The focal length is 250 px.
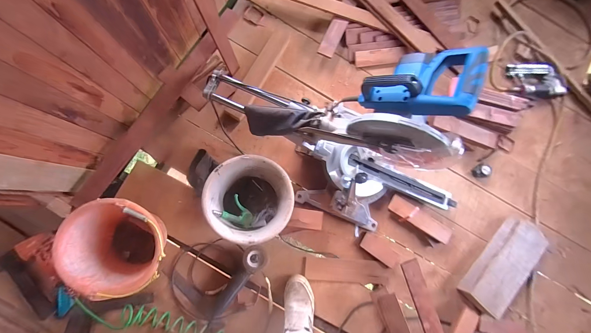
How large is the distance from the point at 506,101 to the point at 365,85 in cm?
88.7

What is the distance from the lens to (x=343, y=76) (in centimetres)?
108.0

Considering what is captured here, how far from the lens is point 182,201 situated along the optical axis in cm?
92.6

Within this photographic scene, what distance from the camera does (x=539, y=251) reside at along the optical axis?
102.7cm

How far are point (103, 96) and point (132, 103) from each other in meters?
0.12

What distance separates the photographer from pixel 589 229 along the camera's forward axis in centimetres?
106.5

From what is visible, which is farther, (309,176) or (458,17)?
(458,17)

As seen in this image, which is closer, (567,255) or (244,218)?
(244,218)

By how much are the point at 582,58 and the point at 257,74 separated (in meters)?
1.57

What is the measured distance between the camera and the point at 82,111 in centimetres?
72.9

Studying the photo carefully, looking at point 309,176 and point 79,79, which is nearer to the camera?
point 79,79

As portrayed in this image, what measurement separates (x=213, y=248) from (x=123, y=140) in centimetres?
49.5

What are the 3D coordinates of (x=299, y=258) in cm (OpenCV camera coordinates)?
(1.6, 34.3, 93.5)

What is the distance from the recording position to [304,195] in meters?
0.97

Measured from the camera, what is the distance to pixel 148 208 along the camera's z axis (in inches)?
36.33

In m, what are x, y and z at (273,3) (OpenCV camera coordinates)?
(-0.097, -0.711, 1.092)

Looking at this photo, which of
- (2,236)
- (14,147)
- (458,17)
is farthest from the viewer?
(458,17)

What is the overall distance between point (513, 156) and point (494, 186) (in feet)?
0.60

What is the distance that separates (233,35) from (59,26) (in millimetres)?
599

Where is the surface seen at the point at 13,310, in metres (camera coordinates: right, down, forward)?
(-0.953, 0.485, 0.843)

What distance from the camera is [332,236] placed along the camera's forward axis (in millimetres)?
968

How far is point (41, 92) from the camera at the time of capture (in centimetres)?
60.3

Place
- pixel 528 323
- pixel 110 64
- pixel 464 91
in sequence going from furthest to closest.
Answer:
1. pixel 528 323
2. pixel 110 64
3. pixel 464 91
